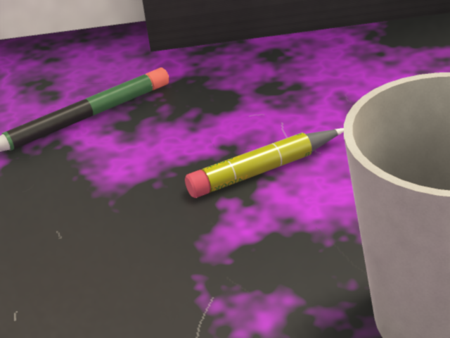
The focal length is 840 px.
depth reading for the marker at (256,162) (centimetres) ... 40.8
sensor-to-point (341,117) distance (centimetres) ... 45.1
point (327,1)/point (400,162) farther from lens ... point (327,1)
camera-to-point (415,150) distance (centimetres) ... 31.8
